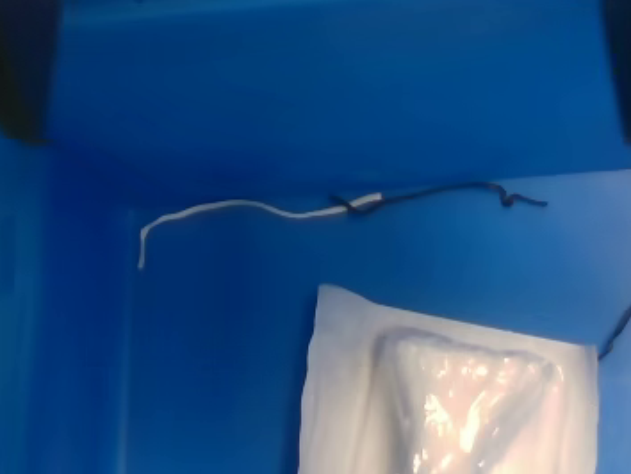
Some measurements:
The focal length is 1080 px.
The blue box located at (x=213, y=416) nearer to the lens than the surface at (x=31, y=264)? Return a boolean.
false
